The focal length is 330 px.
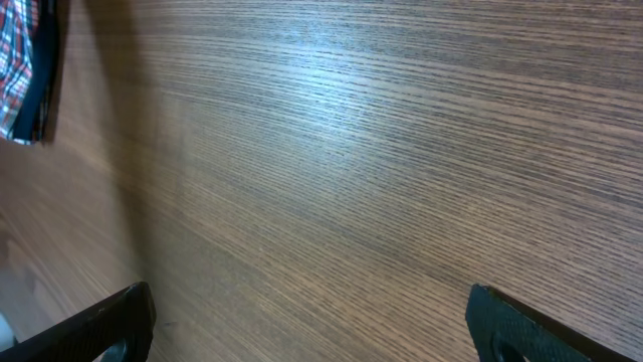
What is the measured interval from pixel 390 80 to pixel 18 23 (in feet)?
1.454

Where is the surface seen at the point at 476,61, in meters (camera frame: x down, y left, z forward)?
(-0.053, -0.071, 0.144)

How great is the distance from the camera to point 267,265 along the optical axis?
22.4 centimetres

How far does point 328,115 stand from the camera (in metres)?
0.188

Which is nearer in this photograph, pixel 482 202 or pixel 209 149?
pixel 482 202

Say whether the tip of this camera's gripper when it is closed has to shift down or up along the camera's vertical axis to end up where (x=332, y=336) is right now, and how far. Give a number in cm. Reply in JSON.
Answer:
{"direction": "down", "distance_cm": 6.1}

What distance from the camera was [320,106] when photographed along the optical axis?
19.0cm

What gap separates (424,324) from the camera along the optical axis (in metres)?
0.167

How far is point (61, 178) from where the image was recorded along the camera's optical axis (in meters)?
0.406

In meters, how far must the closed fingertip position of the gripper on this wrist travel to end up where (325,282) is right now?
0.108

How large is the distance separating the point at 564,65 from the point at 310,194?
136 millimetres

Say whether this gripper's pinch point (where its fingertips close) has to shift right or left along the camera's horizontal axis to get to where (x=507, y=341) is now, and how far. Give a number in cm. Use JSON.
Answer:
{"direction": "right", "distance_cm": 4.6}

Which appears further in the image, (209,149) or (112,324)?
(209,149)

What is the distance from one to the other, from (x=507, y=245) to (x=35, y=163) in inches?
22.58

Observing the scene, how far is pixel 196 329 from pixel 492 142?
268mm

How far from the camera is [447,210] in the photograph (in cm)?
15.6

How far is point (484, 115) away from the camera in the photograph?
144 millimetres

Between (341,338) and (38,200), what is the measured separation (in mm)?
491

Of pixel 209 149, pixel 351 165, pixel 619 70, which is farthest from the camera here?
pixel 209 149

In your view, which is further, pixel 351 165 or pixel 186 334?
pixel 186 334

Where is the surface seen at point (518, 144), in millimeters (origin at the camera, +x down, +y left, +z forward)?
(-15, -86, 138)

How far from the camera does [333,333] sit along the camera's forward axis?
0.199 m

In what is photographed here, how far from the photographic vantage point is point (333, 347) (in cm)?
20.0

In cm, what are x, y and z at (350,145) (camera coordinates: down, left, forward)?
(-1.9, -1.8, 18.2)

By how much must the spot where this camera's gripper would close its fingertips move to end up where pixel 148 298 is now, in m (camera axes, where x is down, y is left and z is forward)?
(-0.002, 0.048, -0.004)

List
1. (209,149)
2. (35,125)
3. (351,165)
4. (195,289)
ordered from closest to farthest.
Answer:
(351,165) → (209,149) → (195,289) → (35,125)

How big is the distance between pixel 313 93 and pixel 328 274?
108 millimetres
